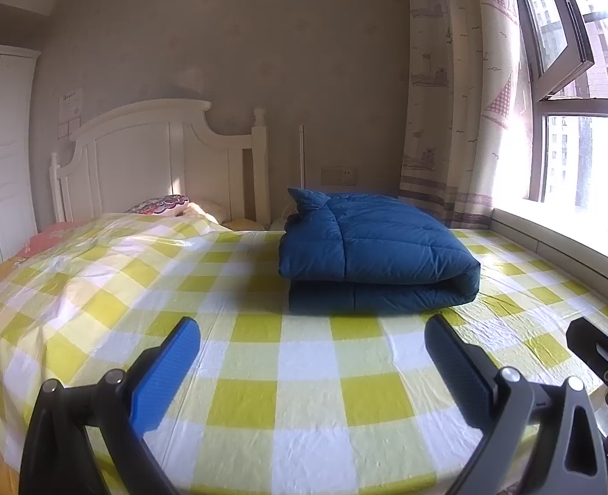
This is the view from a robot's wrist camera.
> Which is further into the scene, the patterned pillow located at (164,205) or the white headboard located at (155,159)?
The white headboard.
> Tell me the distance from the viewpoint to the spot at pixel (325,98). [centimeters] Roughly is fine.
Around 119 centimetres.
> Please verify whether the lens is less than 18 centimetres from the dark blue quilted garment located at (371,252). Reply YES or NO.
NO.
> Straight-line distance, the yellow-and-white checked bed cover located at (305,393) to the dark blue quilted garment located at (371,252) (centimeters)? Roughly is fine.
Around 17 centimetres.
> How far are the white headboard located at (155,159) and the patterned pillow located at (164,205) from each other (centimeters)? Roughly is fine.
Around 41 centimetres.
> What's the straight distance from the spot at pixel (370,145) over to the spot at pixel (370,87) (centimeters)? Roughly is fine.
Around 31 centimetres.
